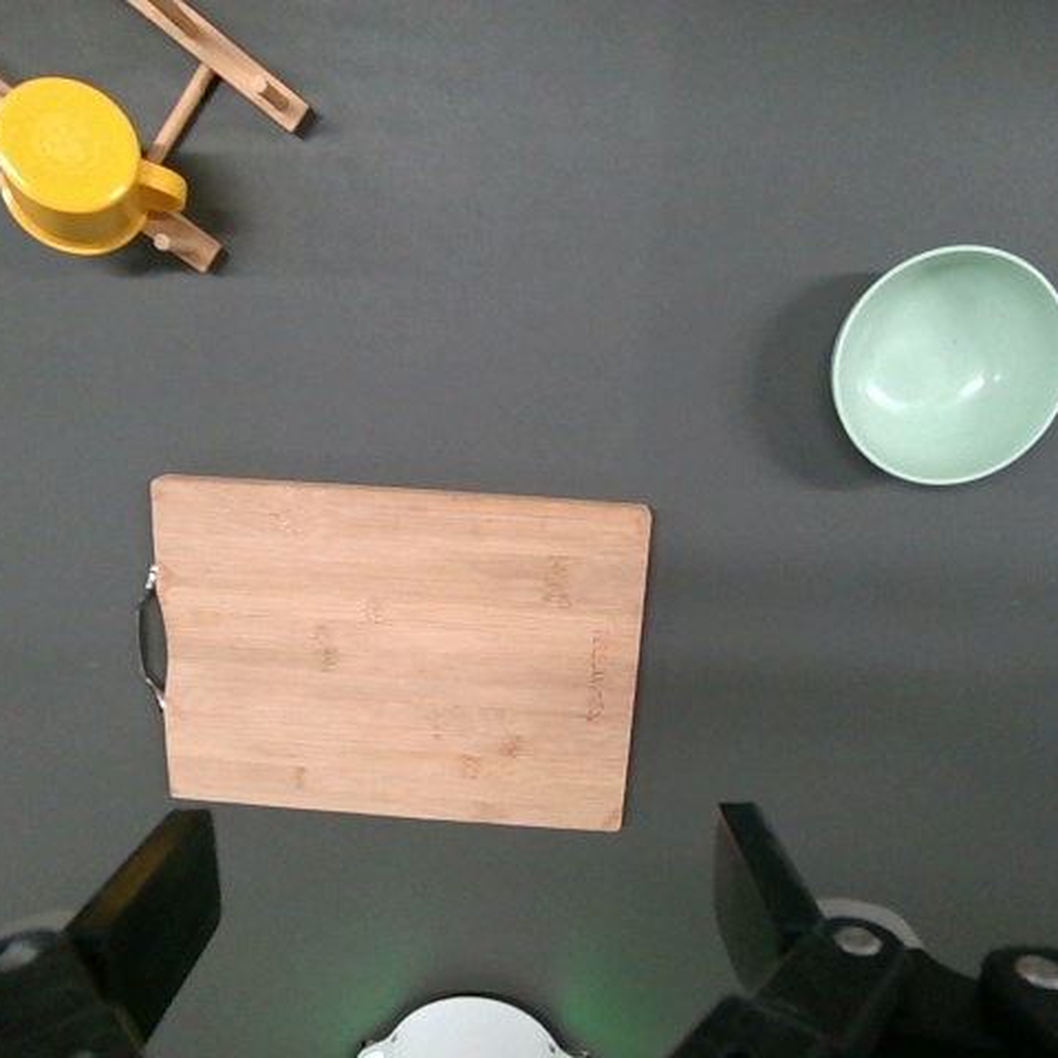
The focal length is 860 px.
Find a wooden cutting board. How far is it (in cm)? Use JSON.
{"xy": [391, 651], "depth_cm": 58.3}
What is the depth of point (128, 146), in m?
0.44
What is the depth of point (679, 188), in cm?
51.4
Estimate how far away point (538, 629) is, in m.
0.57
